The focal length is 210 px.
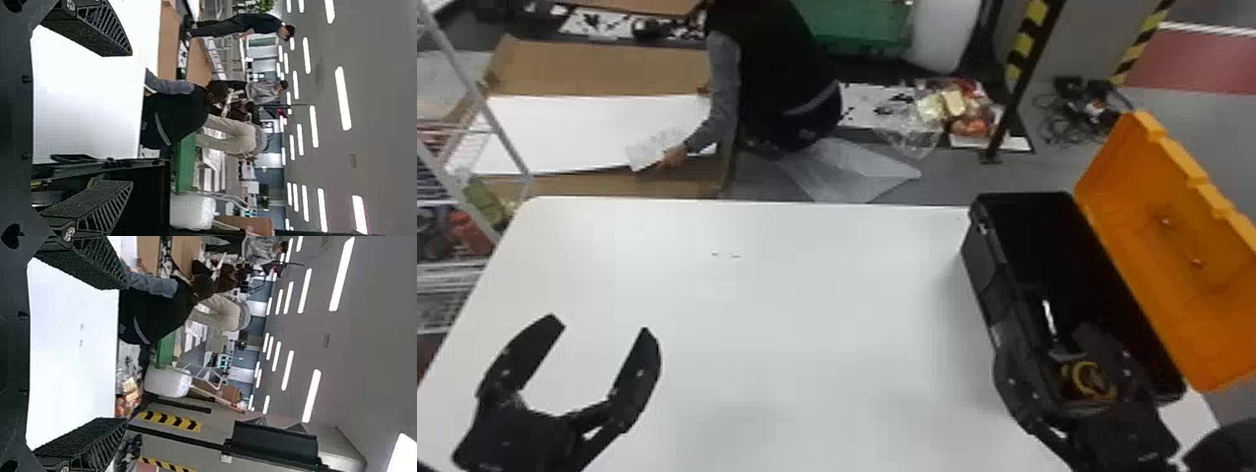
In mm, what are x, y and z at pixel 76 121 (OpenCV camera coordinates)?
(-259, 8, 406)

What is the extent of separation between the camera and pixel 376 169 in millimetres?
3048

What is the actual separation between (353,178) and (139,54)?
436.6 cm

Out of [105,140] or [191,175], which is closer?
[105,140]

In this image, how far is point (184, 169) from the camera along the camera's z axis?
8.239ft

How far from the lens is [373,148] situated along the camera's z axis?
10.224 feet

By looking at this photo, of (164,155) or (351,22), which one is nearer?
(164,155)

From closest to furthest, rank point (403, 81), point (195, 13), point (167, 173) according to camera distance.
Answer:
point (167, 173)
point (403, 81)
point (195, 13)

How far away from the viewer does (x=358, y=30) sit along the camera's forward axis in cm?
349.7

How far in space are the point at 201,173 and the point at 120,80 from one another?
348.7cm

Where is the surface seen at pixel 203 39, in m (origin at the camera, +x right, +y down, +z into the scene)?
(-0.169, -1.488, 4.108)

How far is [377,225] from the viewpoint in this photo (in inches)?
120.18

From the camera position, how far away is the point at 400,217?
100.67 inches

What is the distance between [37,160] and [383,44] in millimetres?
3723

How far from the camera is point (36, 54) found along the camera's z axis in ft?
1.105

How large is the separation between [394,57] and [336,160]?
2624mm

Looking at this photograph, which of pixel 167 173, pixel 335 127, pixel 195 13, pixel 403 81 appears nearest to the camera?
pixel 167 173

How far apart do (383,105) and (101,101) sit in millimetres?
3477

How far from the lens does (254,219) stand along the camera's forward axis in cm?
283.5

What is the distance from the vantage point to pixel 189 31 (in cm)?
350.0

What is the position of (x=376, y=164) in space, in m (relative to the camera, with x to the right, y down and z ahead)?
(2.364, 0.687, 3.045)

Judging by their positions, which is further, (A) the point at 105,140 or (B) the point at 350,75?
(B) the point at 350,75

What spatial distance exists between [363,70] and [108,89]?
3.949m
